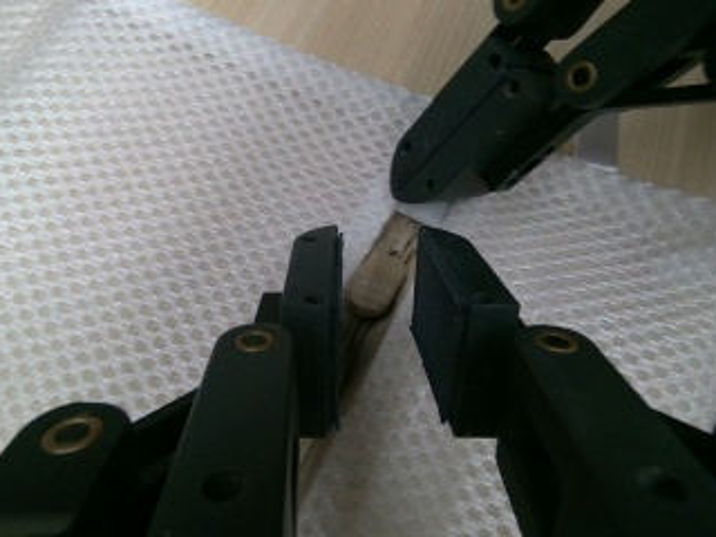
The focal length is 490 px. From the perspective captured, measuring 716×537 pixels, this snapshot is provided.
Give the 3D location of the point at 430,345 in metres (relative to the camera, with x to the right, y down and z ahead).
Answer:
(0.012, 0.013, 0.083)

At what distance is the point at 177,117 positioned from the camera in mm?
130

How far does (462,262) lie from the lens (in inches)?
3.18

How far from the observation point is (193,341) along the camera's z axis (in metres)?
0.111

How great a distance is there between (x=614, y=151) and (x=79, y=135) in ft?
0.482

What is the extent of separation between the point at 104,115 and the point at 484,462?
128mm

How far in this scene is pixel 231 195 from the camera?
0.406ft

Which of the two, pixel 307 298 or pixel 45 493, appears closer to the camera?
pixel 45 493

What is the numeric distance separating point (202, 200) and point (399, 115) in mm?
59

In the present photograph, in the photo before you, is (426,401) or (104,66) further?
(104,66)

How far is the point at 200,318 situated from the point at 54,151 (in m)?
0.059

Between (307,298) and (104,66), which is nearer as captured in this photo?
(307,298)

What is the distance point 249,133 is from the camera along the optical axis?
0.427ft

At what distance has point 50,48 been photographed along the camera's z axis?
0.132 m

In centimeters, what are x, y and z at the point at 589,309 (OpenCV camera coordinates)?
(5.7, 1.0, 12.0)

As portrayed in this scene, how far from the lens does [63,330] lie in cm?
10.9

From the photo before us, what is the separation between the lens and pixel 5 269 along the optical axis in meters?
0.112
